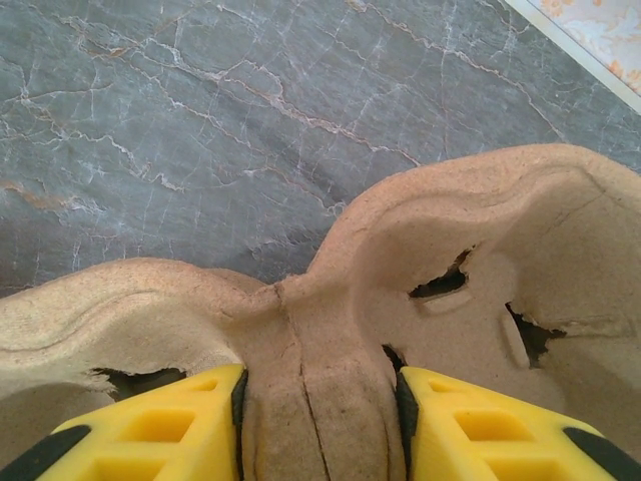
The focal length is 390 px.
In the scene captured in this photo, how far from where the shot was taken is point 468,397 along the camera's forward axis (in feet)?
0.24

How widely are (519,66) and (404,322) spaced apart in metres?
0.18

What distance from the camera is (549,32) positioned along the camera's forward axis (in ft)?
0.75

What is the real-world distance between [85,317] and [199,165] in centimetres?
13.0

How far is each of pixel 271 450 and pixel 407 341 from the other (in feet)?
0.23

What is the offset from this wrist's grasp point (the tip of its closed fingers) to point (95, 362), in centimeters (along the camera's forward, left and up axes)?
(0.4, 5.8, 0.4)

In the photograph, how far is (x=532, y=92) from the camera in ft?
0.73

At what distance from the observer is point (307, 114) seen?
0.700 ft

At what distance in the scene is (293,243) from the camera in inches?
8.31

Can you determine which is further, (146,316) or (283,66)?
(283,66)

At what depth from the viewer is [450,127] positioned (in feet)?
0.72

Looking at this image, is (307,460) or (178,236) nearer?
(307,460)

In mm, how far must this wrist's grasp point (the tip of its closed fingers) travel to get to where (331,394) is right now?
13

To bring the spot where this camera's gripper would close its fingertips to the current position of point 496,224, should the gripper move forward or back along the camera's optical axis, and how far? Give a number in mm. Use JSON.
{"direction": "forward", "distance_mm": 21}

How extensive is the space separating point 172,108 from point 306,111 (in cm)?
7.2

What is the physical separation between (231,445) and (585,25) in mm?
280

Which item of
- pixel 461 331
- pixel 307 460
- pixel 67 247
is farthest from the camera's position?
pixel 67 247

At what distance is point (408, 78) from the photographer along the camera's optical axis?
0.22m

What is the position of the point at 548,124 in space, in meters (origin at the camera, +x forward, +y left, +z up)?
(0.224, -0.129, 0.065)

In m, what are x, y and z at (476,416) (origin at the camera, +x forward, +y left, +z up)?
(0.070, -0.027, -0.032)

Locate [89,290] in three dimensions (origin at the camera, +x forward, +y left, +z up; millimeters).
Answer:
(92, 56, -13)

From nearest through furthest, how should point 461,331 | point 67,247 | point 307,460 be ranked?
point 307,460 → point 461,331 → point 67,247

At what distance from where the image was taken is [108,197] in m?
0.20

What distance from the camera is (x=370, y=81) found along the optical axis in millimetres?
217

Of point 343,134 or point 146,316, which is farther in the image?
point 343,134

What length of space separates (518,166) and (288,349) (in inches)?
3.20

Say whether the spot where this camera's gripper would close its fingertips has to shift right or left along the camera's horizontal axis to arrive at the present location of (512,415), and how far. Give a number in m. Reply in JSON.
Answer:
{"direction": "right", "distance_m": 0.032}
